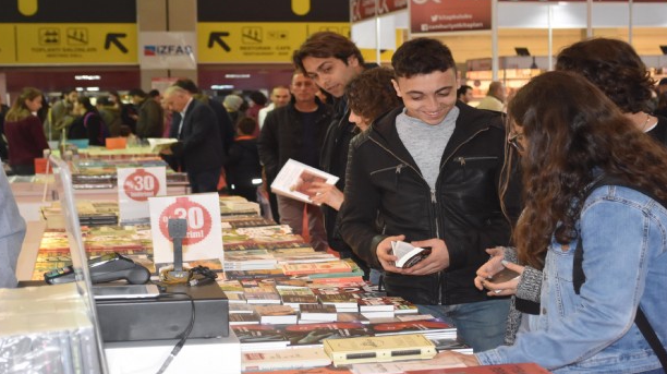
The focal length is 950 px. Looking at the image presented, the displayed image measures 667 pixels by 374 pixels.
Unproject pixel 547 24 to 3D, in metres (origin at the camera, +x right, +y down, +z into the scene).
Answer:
(2.94, -2.23, 13.11)

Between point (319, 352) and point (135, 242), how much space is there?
212 centimetres

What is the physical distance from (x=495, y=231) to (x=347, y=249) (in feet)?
4.29

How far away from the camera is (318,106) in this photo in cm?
651

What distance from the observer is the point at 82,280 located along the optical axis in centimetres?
132

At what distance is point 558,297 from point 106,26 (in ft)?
58.7

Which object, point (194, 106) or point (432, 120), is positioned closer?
point (432, 120)

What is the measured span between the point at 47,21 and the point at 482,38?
842 cm

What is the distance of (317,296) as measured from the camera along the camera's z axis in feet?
8.72

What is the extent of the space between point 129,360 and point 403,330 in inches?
34.8

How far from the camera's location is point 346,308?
8.27ft

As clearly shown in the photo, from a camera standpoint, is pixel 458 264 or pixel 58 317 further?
pixel 458 264

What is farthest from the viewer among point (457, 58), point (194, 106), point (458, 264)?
point (457, 58)

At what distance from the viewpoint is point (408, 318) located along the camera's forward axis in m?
2.45

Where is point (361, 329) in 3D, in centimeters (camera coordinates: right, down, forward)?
(7, 35, 231)

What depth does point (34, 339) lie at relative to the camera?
1223 mm

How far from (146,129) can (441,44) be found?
33.2 feet

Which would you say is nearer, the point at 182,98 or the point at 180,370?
the point at 180,370

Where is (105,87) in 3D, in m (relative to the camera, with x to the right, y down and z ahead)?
(-4.88, -2.12, 20.40)

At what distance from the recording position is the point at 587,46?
8.78 feet

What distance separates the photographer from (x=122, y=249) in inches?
148

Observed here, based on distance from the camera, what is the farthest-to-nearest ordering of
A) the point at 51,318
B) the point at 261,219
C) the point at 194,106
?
the point at 194,106 → the point at 261,219 → the point at 51,318

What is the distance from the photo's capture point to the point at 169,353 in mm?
1590
